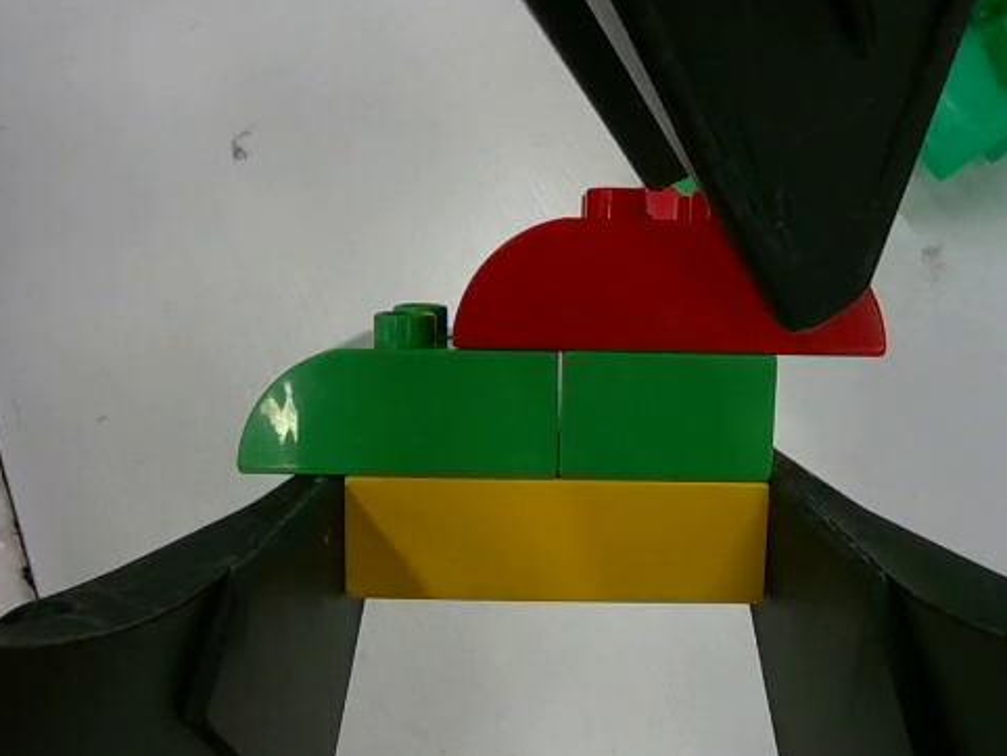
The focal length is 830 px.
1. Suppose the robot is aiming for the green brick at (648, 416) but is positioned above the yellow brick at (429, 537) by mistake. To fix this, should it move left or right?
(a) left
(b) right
b
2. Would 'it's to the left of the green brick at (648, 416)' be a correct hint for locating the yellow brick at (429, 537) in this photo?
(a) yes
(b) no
a
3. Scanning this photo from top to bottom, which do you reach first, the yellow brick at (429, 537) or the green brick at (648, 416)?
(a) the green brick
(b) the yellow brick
a
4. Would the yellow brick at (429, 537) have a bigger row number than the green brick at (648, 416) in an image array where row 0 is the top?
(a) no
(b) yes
b
